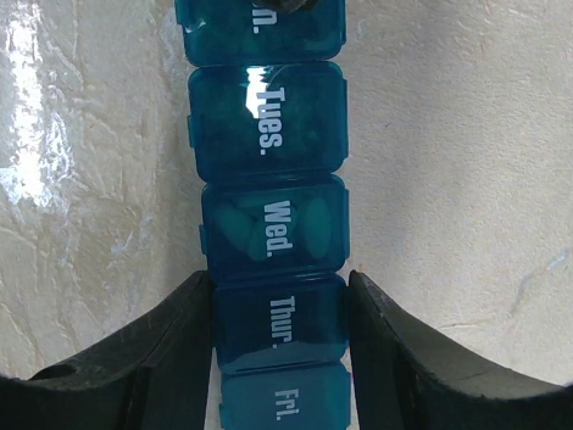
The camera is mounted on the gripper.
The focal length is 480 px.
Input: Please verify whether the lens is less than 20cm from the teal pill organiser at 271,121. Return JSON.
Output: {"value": true}
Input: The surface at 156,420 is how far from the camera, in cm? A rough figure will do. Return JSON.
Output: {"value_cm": 8}
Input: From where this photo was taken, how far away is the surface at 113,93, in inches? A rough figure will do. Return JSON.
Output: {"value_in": 5}
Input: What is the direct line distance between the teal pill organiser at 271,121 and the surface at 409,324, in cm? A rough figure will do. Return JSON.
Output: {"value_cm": 6}
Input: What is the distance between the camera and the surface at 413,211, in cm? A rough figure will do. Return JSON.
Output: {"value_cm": 16}
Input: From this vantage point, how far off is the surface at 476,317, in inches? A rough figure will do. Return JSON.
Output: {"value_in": 7}
